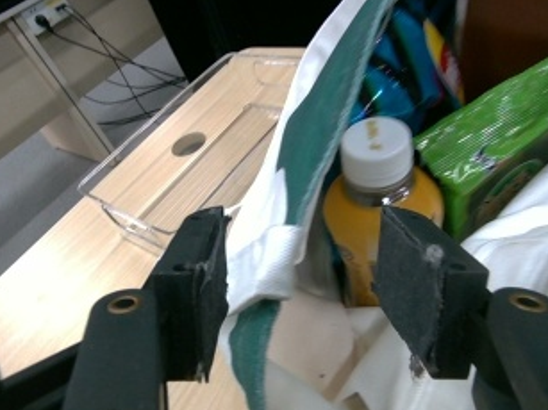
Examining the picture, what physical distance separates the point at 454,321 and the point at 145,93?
2.311 metres

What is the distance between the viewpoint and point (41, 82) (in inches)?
56.87

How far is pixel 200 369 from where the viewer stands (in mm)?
76

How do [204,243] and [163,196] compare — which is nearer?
[204,243]

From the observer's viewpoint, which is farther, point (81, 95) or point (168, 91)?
point (168, 91)

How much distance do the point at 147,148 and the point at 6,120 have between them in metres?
1.161

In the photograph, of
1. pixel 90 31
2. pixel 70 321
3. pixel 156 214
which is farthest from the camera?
pixel 90 31

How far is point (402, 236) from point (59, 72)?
5.582 ft

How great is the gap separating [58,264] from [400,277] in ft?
1.441

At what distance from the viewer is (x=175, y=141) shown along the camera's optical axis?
0.537 meters

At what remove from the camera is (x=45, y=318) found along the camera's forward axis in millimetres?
381

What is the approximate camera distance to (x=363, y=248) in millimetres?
193

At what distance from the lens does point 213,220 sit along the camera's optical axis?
9.4 centimetres

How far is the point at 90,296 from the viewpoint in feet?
1.261

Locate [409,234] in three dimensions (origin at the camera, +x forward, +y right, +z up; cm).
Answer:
(8.6, 3.0, -0.7)

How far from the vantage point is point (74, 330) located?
0.361 m

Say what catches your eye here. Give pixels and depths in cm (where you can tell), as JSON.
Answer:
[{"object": "bag", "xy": [288, 236]}, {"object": "bottle", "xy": [372, 216], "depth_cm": 18.4}]

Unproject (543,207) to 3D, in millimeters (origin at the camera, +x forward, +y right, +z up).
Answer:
(200, 140, -1)
